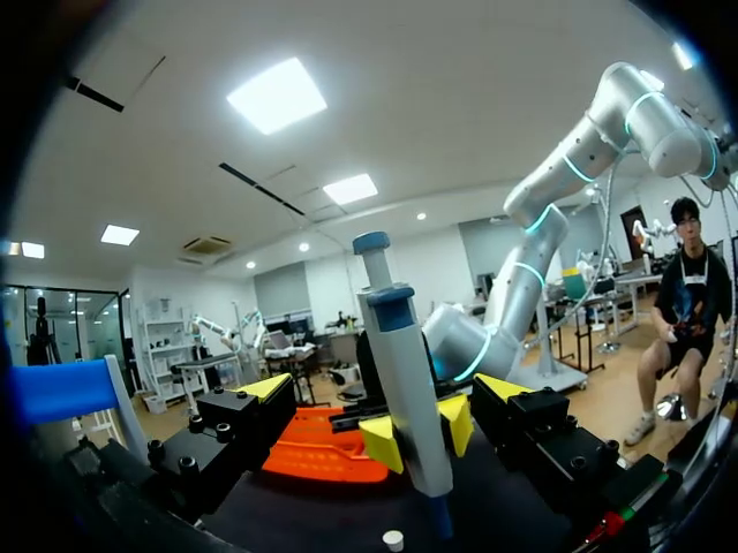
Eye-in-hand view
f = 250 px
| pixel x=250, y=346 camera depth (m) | 2.72 |
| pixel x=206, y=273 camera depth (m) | 4.47 |
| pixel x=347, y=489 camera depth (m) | 0.29 |
